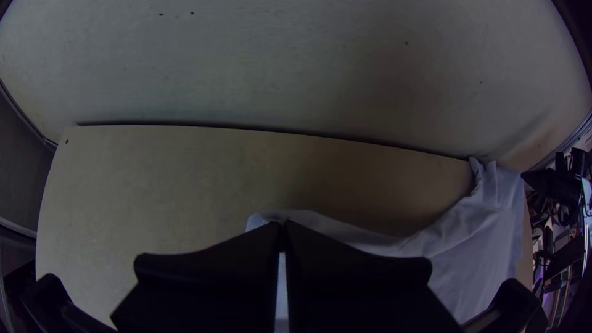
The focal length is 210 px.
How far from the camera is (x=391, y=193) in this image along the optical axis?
25.3cm

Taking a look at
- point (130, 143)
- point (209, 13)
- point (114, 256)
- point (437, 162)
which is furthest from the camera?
point (437, 162)

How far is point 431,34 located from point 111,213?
0.38 meters

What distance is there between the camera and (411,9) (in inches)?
4.59

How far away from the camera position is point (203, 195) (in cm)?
20.8

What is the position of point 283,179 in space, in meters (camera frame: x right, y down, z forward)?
(0.001, 0.012, 0.233)

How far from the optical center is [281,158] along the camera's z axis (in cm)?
24.3

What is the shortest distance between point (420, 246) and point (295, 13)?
276mm

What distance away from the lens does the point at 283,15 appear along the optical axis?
0.14 metres

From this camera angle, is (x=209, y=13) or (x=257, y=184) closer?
(x=209, y=13)

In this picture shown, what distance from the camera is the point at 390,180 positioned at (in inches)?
10.29

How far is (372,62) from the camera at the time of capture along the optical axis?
0.581 feet

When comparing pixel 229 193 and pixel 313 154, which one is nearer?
pixel 229 193

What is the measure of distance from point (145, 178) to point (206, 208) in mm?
80

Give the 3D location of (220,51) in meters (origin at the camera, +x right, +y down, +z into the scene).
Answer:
(-0.057, -0.108, 0.168)

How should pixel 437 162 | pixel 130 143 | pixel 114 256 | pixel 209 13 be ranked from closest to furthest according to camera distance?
1. pixel 209 13
2. pixel 114 256
3. pixel 130 143
4. pixel 437 162

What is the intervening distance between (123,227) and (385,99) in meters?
0.33

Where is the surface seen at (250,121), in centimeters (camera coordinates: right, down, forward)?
(-4.0, -6.0, 26.0)

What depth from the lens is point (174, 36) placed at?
0.14 m

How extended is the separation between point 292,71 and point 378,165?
16.7cm

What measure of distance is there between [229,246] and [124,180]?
21.1 cm

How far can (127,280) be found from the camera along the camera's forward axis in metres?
0.15
